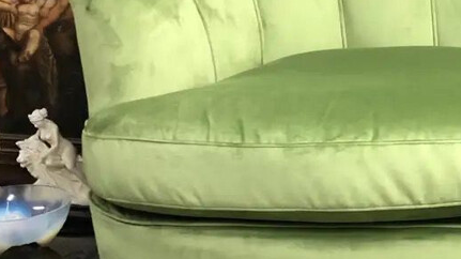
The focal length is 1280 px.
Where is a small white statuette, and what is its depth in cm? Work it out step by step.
Pixel: (52, 158)
Edge pixels: (29, 115), (83, 204)
Size in the image = sqrt((83 - 29)**2 + (204 - 115)**2) = 104 px
Actual size ~ 17.7 cm
Depth = focal length * actual size / size in the image = 1280 * 17.7 / 104 = 217.8 cm
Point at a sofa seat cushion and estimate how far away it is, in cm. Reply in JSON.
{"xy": [340, 140], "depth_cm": 157.0}
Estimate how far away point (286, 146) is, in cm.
157.1
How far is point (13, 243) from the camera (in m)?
1.918
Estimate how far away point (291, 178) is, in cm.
157.6
